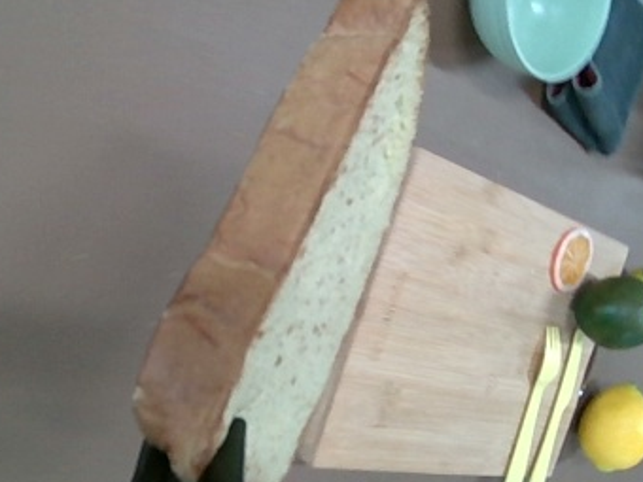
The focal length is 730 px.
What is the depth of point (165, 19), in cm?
40.0
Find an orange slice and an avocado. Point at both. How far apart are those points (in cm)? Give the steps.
Orange slice: at (573, 250), depth: about 64.4 cm
Avocado: at (619, 310), depth: about 62.8 cm
Offset across the image: about 6.1 cm
Depth offset = 64.4 - 62.8 = 1.6 cm
Total distance = sqrt(offset across the image^2 + depth offset^2) = sqrt(6.1^2 + 1.6^2) = 6.3 cm
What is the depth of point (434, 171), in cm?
52.6
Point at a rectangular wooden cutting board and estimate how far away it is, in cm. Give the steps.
Pixel: (439, 361)
Edges: (403, 471), (512, 191)
Apparent span = sqrt((512 - 403)^2 + (471 - 191)^2) = 300 px
Actual span: about 23.7 cm
Depth = focal length * actual span / apparent span = 730 * 23.7 / 300 = 57.7 cm
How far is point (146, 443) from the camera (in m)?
0.146
